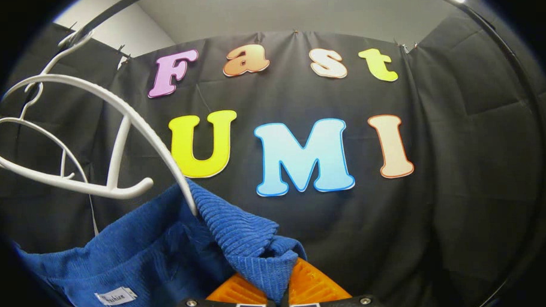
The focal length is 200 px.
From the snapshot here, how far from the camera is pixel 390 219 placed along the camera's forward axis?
62.4 cm

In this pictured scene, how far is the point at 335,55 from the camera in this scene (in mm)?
814

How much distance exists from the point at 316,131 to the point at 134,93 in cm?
91.1

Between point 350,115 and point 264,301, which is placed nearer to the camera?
point 264,301

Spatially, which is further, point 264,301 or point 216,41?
point 216,41

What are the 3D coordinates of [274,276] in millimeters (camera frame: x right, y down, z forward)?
(0, 77, 86)

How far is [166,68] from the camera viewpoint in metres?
0.771

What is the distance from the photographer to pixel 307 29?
1817 mm

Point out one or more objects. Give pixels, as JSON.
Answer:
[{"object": "white hanger", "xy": [150, 135]}]

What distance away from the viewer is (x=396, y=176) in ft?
2.178

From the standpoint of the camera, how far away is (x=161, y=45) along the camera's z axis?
1731mm

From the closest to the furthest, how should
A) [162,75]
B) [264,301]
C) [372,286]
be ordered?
[264,301]
[372,286]
[162,75]

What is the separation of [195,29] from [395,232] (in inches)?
109.00

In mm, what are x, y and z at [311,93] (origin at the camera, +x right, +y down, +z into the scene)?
(159, -286, 757)

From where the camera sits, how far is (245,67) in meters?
0.799

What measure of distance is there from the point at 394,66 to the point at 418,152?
55.0 centimetres

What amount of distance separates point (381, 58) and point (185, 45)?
106.2cm

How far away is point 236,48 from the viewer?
2.710 ft
